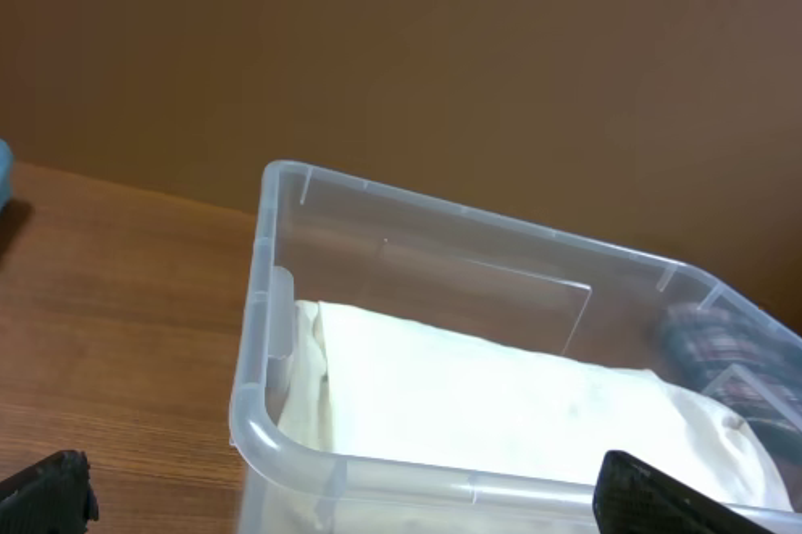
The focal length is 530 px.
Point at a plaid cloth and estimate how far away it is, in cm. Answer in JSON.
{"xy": [712, 339], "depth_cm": 42.2}
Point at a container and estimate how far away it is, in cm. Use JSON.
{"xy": [397, 252], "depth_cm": 40.8}
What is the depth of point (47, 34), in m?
0.487
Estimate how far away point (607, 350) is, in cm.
48.1
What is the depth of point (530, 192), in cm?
62.1
